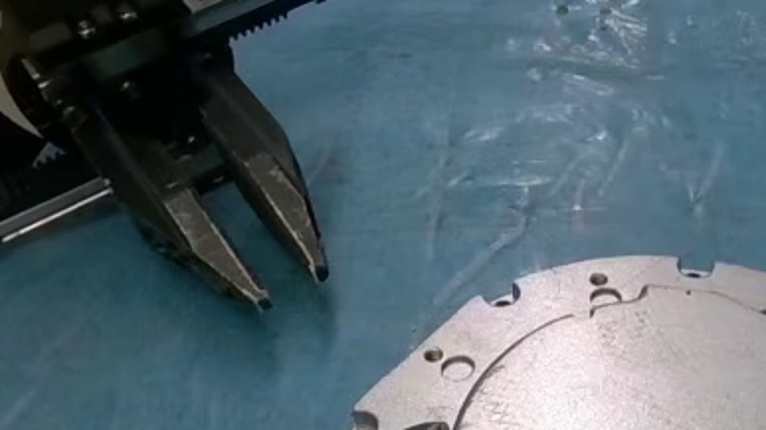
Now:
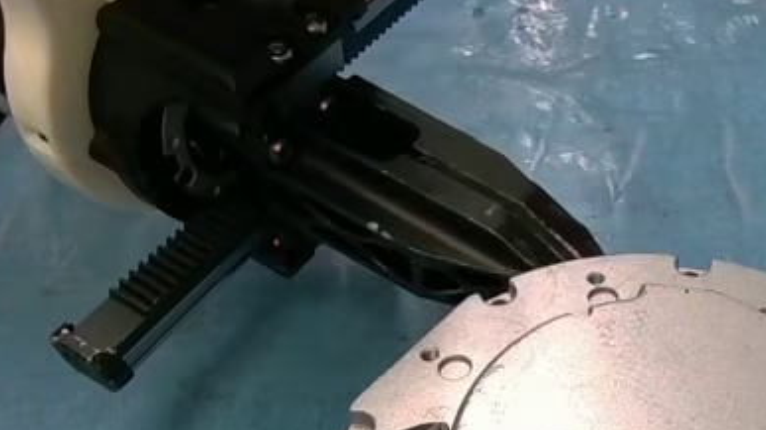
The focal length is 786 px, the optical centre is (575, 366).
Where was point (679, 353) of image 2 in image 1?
moved
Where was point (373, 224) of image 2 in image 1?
moved
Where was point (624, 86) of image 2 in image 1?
[704, 94]
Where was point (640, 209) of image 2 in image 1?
[718, 215]
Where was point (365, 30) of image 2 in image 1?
moved
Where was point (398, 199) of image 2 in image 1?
moved
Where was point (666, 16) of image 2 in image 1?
[745, 31]
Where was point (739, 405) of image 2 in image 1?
moved
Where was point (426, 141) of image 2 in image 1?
moved
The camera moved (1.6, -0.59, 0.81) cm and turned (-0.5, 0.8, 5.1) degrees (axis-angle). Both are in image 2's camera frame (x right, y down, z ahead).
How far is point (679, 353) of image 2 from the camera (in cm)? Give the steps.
In image 1: it moved, so can't triangulate
Depth ≈ 11.0 cm
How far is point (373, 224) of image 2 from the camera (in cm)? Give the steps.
In image 1: it moved, so can't triangulate
Depth ≈ 14.5 cm
